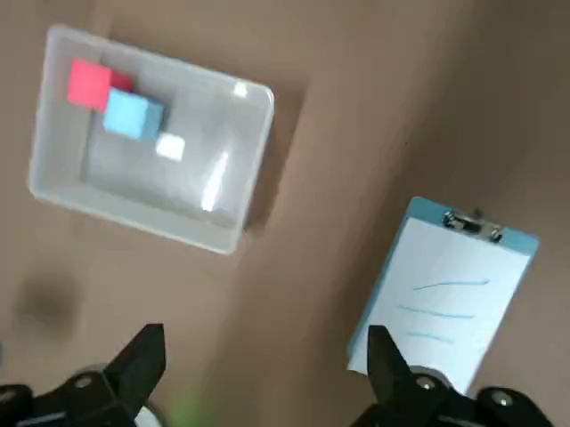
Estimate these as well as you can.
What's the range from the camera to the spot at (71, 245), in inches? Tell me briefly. About 25 inches.
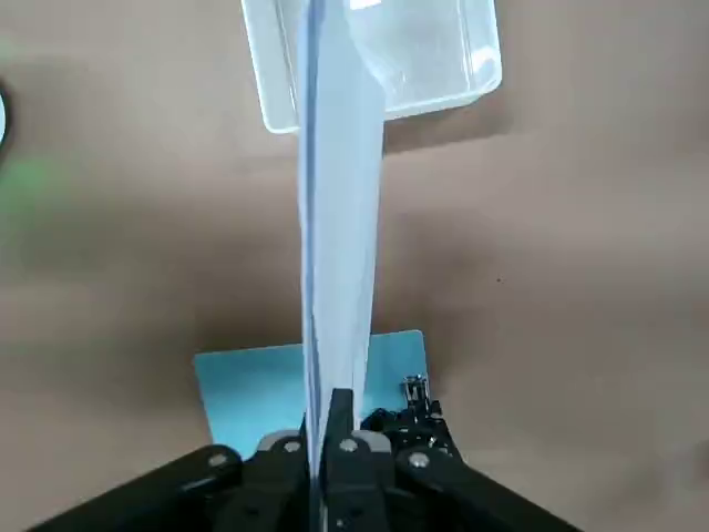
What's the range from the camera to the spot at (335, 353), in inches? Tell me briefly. About 6 inches.
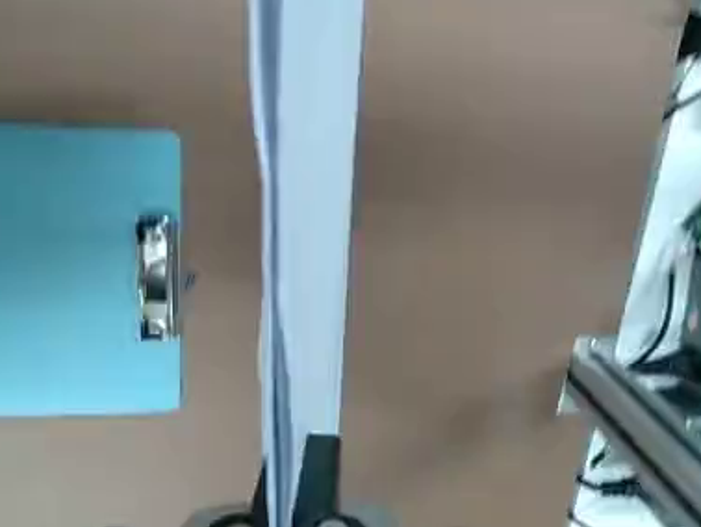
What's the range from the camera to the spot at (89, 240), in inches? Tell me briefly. About 20 inches.
